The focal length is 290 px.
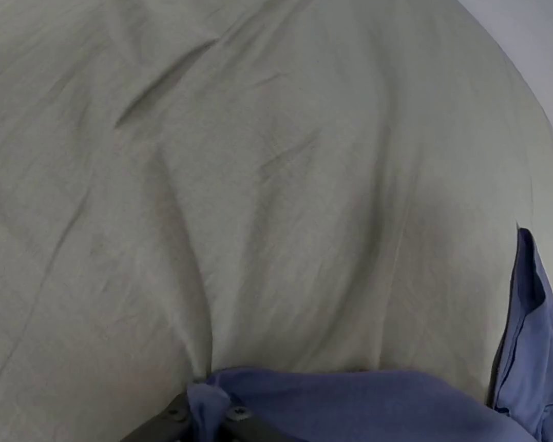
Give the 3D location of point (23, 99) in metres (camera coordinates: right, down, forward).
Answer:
(-0.090, -0.053, 0.078)

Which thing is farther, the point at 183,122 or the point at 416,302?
the point at 416,302

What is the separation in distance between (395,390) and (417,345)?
0.072 feet

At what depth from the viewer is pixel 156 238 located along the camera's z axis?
8.4cm

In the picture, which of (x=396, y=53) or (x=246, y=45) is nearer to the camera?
(x=246, y=45)

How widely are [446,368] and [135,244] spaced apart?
15.3cm

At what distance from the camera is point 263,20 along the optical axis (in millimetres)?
135

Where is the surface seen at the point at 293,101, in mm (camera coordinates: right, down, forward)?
(9, -51, 122)

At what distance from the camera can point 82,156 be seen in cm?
8.1

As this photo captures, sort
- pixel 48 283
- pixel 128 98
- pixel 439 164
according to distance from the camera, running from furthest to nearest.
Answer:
1. pixel 439 164
2. pixel 128 98
3. pixel 48 283

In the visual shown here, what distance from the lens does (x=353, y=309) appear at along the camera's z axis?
10.6cm

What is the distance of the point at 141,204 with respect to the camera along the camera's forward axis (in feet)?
0.279

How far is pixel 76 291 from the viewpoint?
0.070 meters

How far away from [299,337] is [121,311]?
2.33 inches

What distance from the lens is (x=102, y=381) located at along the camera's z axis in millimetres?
65

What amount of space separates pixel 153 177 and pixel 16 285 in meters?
0.057

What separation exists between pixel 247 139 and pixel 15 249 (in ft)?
0.292

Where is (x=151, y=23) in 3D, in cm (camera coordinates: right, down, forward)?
(-5.0, -9.4, 10.9)

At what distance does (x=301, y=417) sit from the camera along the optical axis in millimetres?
96

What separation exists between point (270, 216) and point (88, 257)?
0.202 feet

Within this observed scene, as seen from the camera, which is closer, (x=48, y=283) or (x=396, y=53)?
(x=48, y=283)

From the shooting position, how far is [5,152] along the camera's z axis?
0.070m

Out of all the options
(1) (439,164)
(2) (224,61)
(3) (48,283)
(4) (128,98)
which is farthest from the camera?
(1) (439,164)
